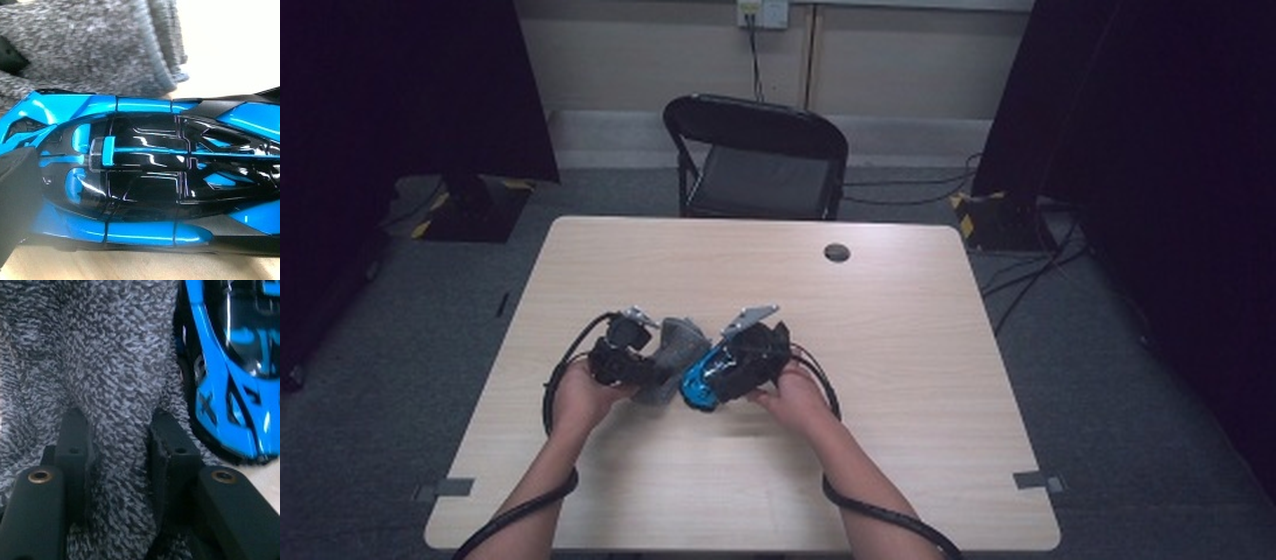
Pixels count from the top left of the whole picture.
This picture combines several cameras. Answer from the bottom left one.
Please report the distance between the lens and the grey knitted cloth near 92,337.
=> 3.1 inches
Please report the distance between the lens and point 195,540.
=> 2.8 inches
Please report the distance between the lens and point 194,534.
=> 2.8 inches
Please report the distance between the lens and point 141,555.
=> 3.0 inches
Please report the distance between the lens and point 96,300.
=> 3.0 inches
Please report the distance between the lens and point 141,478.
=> 3.1 inches
